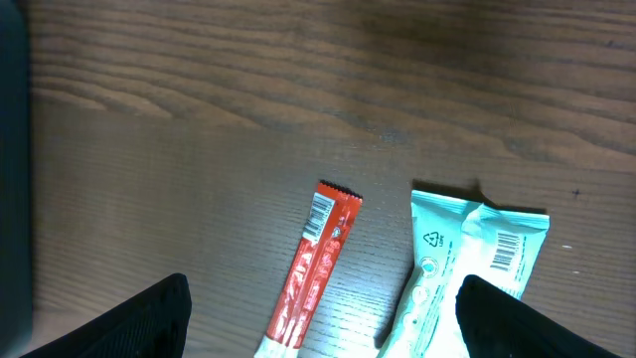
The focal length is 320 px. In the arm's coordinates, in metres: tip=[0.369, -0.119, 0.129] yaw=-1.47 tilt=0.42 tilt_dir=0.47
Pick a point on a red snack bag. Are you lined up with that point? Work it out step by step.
Red snack bag: at (336, 203)
Going straight down, the gripper lands at: (349, 214)
Offset right in the image ≈ -0.009 m
Offset up in the image ≈ 0.008 m
Image right, in the arm's axes = (cos(yaw), sin(yaw)) = (cos(-1.47), sin(-1.47)) = (0.101, -0.995)
Image up, in the arm's axes = (-sin(yaw), cos(yaw)) = (0.995, 0.101)
Move = offset right × image right + offset up × image up = -0.009 × (0.101, -0.995) + 0.008 × (0.995, 0.101) = (0.007, 0.010) m
Target = tip + move = (0.369, -0.119) + (0.007, 0.010) = (0.376, -0.109) m
Length of the move = √(0.007² + 0.010²) = 0.012 m
Lined up (within 0.02 m)? 0.012 < 0.02, so yes
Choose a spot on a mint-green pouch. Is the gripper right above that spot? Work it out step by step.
Mint-green pouch: at (478, 240)
Going straight down, the gripper lands at: (349, 214)
Offset right in the image ≈ 0.079 m
Offset up in the image ≈ -0.009 m
Image right, in the arm's axes = (cos(yaw), sin(yaw)) = (cos(-1.47), sin(-1.47)) = (0.101, -0.995)
Image up, in the arm's axes = (-sin(yaw), cos(yaw)) = (0.995, 0.101)
Move = offset right × image right + offset up × image up = 0.079 × (0.101, -0.995) + (-0.009) × (0.995, 0.101) = (-0.001, -0.080) m
Target = tip + move = (0.369, -0.119) + (-0.001, -0.080) = (0.368, -0.199) m
Length of the move = √((-0.001)² + (-0.080)²) = 0.080 m
Lined up (within 0.02 m)? 0.080 ≥ 0.02, so no
